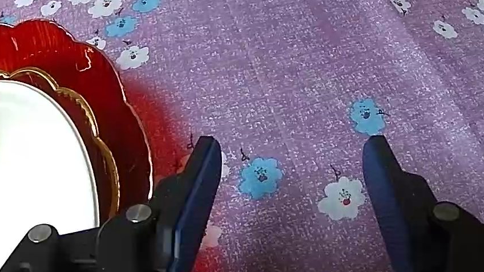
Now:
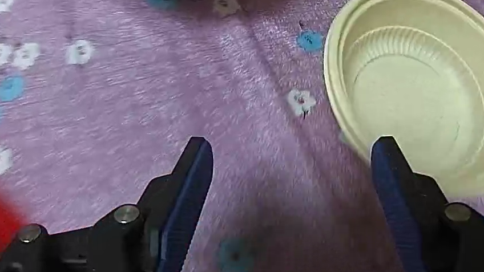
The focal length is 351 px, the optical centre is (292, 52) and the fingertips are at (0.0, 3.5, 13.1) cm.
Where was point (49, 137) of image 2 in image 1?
[189, 33]
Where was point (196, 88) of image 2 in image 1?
out of view
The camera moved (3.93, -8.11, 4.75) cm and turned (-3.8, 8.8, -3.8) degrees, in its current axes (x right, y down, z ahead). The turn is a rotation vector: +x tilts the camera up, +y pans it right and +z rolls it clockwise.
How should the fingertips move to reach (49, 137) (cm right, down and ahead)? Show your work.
Same point in image 1: (189, 33)
Lens distortion: too large to triangulate
Estimated depth ≈ 16.2 cm
Right of the camera ≈ -13.9 cm
Down from the camera ≈ 4.9 cm
From the fingertips = (right, down, depth) - fingertips = (-13.9, 4.9, 16.2) - (0.0, 3.5, 13.1) = (-13.9, 1.4, 3.1) cm
Would closing now pinch that exact spot? no
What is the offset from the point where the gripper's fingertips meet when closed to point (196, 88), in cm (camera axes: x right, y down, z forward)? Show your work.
Same point in image 1: out of view, so can't triangulate
Estimated depth ≈ 20.4 cm
Right of the camera ≈ -5.8 cm
Down from the camera ≈ 2.2 cm
From the fingertips = (right, down, depth) - fingertips = (-5.8, 2.2, 20.4) - (0.0, 3.5, 13.1) = (-5.8, -1.3, 7.3) cm
Would closing now pinch that exact spot? no
